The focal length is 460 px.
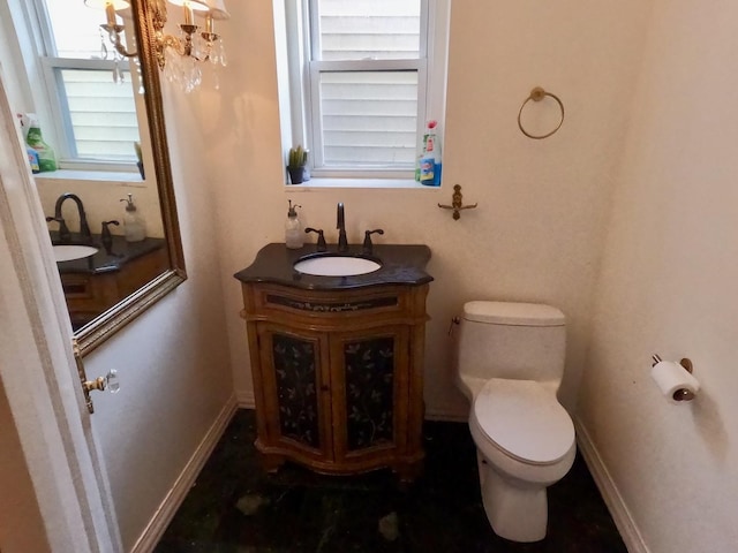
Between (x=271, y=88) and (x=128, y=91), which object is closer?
(x=128, y=91)

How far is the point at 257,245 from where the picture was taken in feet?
6.57

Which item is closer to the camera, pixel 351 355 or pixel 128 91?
pixel 128 91

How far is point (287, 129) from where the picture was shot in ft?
6.37

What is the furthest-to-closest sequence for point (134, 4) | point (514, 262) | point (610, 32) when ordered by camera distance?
1. point (514, 262)
2. point (610, 32)
3. point (134, 4)

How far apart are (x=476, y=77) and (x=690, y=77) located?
665mm

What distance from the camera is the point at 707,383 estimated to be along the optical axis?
1.20 m

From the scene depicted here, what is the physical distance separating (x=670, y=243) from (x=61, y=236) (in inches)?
66.3

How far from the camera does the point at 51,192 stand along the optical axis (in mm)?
1070

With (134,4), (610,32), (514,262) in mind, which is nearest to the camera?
(134,4)

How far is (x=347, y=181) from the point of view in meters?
2.03

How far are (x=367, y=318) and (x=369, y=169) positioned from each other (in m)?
0.84

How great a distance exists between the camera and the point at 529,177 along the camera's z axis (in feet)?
5.86

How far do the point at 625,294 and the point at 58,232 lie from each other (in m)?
1.78

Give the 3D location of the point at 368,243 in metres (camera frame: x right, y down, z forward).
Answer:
(0.00, -0.13, 1.86)

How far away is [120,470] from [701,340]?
67.5 inches

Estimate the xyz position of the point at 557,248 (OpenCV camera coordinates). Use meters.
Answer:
(0.77, -0.12, 1.87)

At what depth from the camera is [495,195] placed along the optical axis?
183 centimetres

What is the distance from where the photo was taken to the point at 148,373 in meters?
1.54

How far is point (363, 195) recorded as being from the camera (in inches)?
74.4

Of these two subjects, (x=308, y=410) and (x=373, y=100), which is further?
(x=373, y=100)

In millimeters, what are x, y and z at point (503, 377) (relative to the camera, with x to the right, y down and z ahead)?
(542, 407, 1849)

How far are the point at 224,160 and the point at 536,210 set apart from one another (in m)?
1.29
